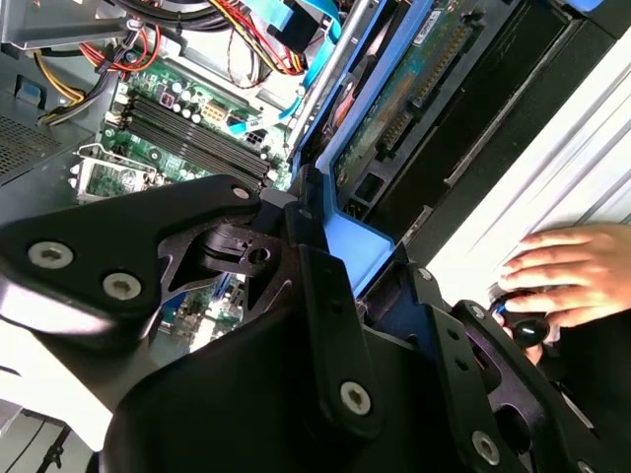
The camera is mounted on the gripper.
Taking 310 millimetres as the threshold, is the blue rail at x=350, y=247 beyond it from the camera?
No.
What depth would a depth sensor at the camera report for the spot at pixel x=293, y=61? Roughly is fine. Write numbers in words.
Two hundred eighty-one millimetres.
How far into the scene is the spot at pixel x=239, y=356, counting from the camera? Roughly is fine. Write numbers in words.
Seventy millimetres.
Is the spot at pixel x=247, y=359 nearer to the camera than the spot at pixel x=255, y=188, or the other way round?
The spot at pixel x=247, y=359.
What is the depth value of the spot at pixel x=159, y=68? Roughly is fine. Write numbers in words.
Three hundred twenty-six millimetres.
Quick one: depth of the spot at pixel x=466, y=407? Roughly is fine. Write numbers in words.
Seventy-six millimetres.
what is distance of the spot at pixel x=285, y=319 to the camera
Roughly is fine. Write numbers in words.
Eighty-four millimetres.
Let me check the distance from the spot at pixel x=466, y=407 to the blue rail at x=350, y=247. Roughly is fine. Write numbers in words.
Sixty-five millimetres.
